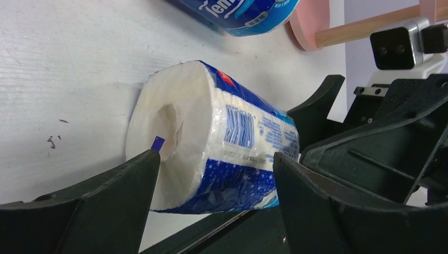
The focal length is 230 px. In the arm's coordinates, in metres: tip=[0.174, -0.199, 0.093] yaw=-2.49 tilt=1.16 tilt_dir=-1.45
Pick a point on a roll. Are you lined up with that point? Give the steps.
Roll: at (216, 132)
Going straight down, the gripper lands at: (214, 155)
Gap right in the picture ≈ -0.018 m
Gap up in the picture ≈ 0.015 m
Picture right, in the arm's axes = (cos(yaw), sin(yaw)) = (cos(-2.49), sin(-2.49)) = (-0.795, -0.606)
Picture up, in the arm's axes = (-sin(yaw), cos(yaw)) = (0.606, -0.795)
Move = gap right × picture right + gap up × picture up = -0.018 × (-0.795, -0.606) + 0.015 × (0.606, -0.795) = (0.023, -0.001) m
Target = tip + move = (0.174, -0.199) + (0.023, -0.001) = (0.197, -0.200) m
Length of the move = √(0.023² + (-0.001)²) = 0.023 m
Lined up (within 0.02 m)? 0.023 ≥ 0.02, so no
